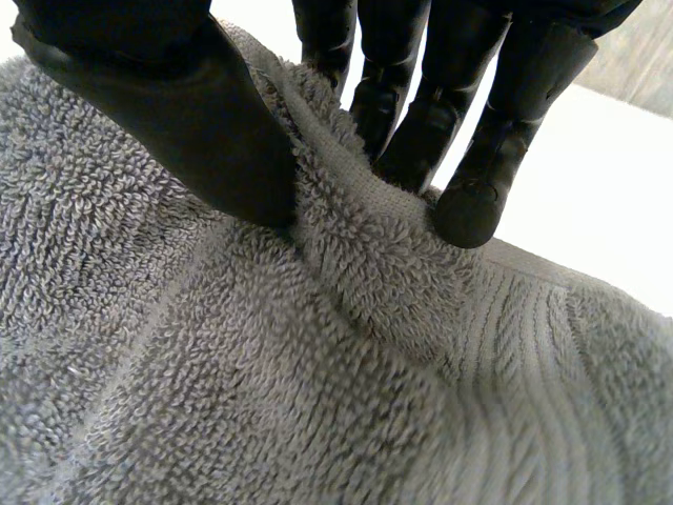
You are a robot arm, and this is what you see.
Estimate the camera's range to the surface at 283,17. (Unit: centimetres)

66.5 centimeters

Depth of the surface at 631,134 from the viewer, in centimetres?

46.7 centimeters

Camera distance of the surface at 609,115, in centimetres?

50.5 centimeters

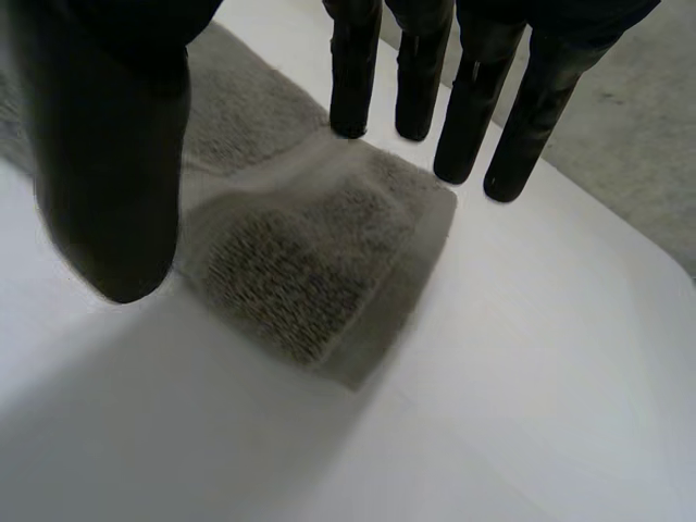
Estimate the camera's range to the surface at 635,144. (Unit: centimetres)

55.8 centimeters

Depth of the surface at 678,26 from the viewer, in centimetres?

49.3 centimeters

Camera distance of the surface at 684,179, in centimetres?

55.3 centimeters

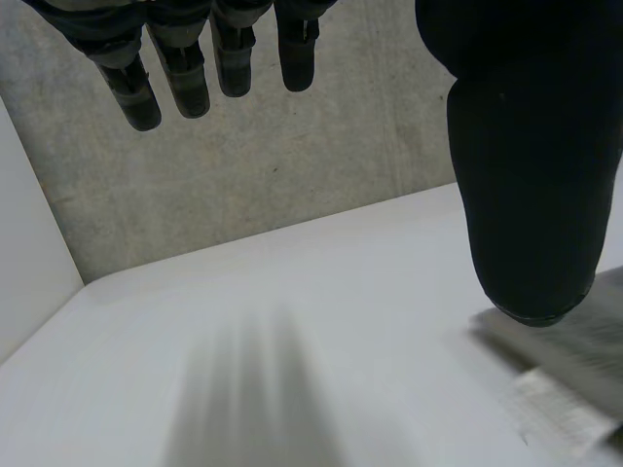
Estimate the camera's range to the surface at 399,434. (Unit: centimetres)

20.5 centimeters

Depth of the surface at 486,413 from the viewer, in centimetres?

20.6 centimeters

Camera distance of the surface at 503,416, in centimetres?

20.2 centimeters

